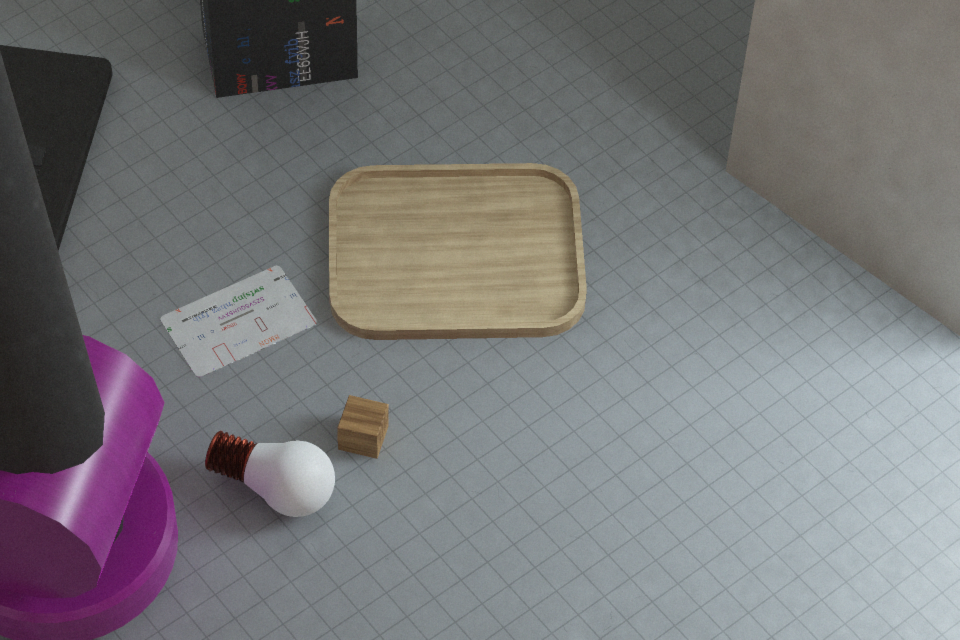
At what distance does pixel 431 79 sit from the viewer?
65.94 inches

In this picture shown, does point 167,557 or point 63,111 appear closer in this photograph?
point 167,557

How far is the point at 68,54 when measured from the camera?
5.456 ft

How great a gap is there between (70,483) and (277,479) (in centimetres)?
15.5

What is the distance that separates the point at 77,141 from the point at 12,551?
36.7cm

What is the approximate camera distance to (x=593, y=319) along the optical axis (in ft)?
5.116

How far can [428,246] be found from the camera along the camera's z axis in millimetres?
1586

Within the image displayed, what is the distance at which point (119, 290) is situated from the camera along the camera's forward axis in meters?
1.562

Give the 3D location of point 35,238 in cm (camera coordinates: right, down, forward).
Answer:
(-21.7, -4.0, 119.2)

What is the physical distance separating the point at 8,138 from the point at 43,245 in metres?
0.082

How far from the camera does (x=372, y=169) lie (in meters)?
1.613

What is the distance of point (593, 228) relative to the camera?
63.10 inches

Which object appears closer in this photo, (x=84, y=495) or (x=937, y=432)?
(x=84, y=495)

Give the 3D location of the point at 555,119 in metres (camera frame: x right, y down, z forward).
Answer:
(0.051, -0.136, 1.657)

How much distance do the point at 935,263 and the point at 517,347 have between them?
26.8 cm

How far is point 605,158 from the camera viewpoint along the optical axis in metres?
1.638

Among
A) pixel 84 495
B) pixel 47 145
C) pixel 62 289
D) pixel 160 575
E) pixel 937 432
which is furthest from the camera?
pixel 47 145
